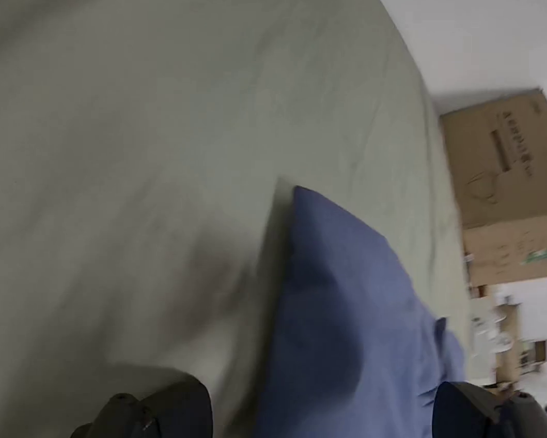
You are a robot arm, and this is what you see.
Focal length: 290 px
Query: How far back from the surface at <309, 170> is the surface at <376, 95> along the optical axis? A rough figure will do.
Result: About 16 cm.
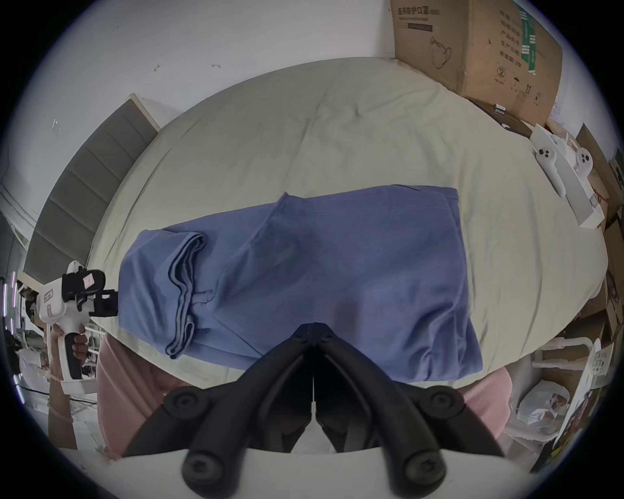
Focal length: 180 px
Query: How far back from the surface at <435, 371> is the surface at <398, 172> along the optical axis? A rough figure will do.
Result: About 10 cm.
